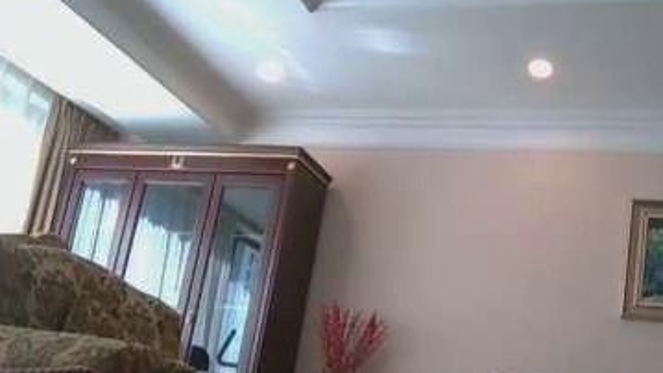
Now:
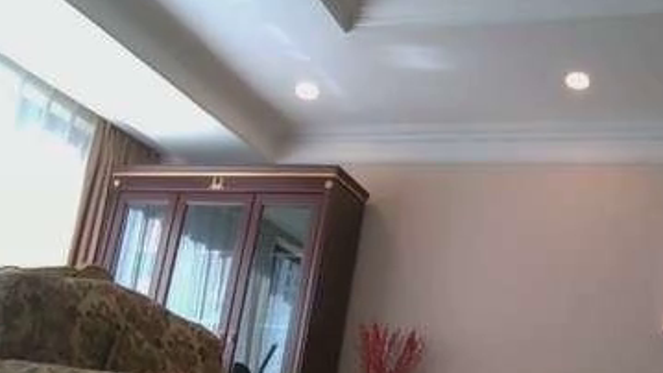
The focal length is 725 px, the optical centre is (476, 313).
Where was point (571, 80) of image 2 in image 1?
[534, 67]
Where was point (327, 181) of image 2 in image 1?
[289, 163]
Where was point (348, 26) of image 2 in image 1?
[312, 7]
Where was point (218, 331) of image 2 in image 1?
[177, 309]
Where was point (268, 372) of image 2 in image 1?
[227, 357]
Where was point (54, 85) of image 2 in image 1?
[8, 58]
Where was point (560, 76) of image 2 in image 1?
[524, 64]
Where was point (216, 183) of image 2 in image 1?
[176, 163]
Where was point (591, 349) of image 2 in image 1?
[550, 334]
